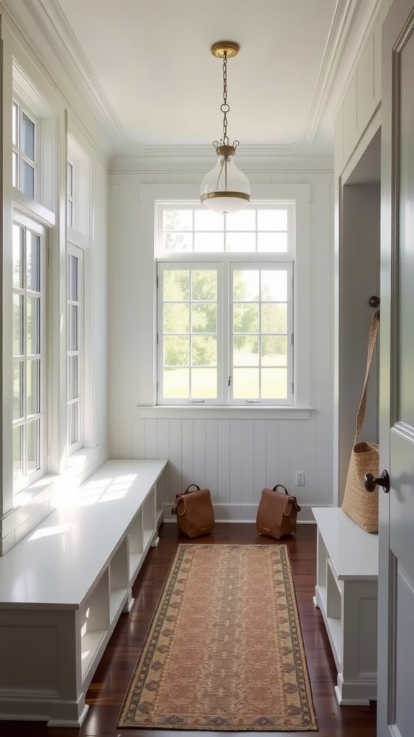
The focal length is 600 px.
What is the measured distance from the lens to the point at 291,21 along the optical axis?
113 inches

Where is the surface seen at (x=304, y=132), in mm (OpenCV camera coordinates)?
(703, -1699, 4340)

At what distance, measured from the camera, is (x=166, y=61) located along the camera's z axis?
323 centimetres

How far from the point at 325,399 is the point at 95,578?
110 inches

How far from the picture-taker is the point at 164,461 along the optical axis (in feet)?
15.5

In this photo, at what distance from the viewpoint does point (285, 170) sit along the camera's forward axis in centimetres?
475

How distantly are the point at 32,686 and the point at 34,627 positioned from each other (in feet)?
0.77

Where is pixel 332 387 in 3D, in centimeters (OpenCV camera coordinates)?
(98, 15, 472)

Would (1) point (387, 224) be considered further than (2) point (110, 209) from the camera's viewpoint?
No

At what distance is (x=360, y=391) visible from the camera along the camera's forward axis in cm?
350

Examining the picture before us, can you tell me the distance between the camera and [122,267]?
4793 millimetres

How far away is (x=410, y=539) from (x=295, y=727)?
1.24m

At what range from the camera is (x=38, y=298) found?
3.22 meters

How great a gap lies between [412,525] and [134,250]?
381cm

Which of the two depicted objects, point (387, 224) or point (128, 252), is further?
point (128, 252)

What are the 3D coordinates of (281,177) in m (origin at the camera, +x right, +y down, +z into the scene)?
(0.59, -1.51, 4.76)

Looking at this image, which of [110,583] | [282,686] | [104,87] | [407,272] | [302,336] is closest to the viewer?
[407,272]

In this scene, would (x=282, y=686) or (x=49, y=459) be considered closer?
(x=282, y=686)

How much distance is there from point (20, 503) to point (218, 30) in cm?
245

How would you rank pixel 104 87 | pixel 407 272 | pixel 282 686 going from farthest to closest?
pixel 104 87 > pixel 282 686 > pixel 407 272

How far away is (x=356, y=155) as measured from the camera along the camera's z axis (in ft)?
9.97

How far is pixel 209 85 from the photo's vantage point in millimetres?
3525

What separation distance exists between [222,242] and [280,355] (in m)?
1.02
